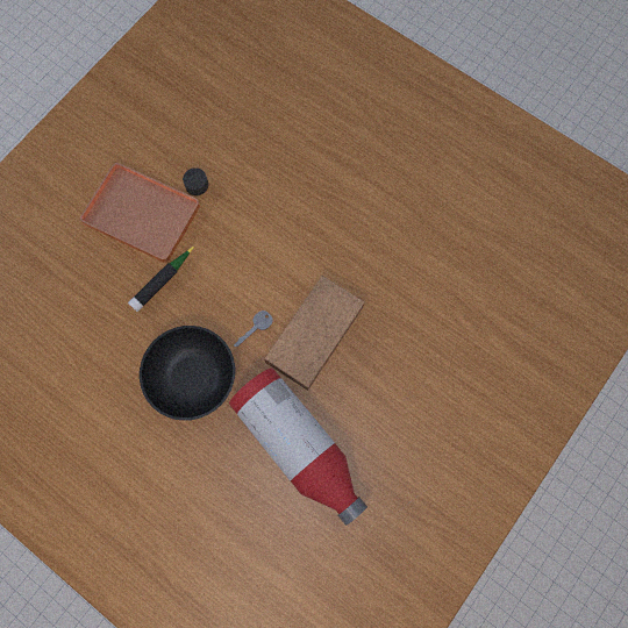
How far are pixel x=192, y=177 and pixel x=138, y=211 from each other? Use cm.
7.8 centimeters
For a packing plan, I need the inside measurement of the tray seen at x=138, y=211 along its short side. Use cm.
8.3 centimeters
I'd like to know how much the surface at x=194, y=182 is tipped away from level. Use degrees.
1 degree
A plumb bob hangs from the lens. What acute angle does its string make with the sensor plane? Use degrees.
74 degrees
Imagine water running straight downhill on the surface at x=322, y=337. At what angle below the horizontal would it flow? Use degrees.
0 degrees
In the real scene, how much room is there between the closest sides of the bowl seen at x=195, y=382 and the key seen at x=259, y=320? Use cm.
2.0 centimeters
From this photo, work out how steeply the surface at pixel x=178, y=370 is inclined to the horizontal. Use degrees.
0 degrees
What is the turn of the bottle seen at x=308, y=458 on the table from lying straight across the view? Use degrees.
50 degrees
